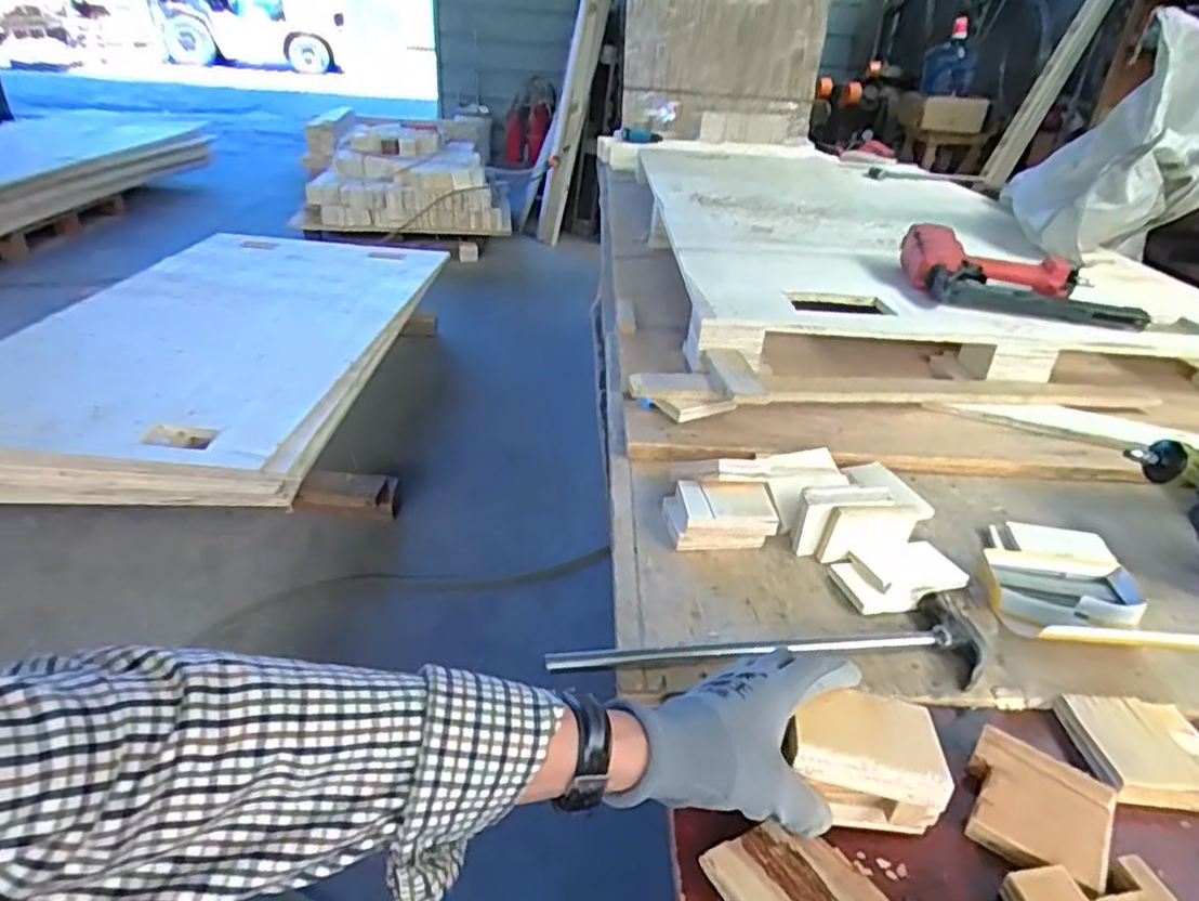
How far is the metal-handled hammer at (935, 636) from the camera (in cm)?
59.3
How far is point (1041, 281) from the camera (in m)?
1.10
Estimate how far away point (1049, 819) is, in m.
0.48
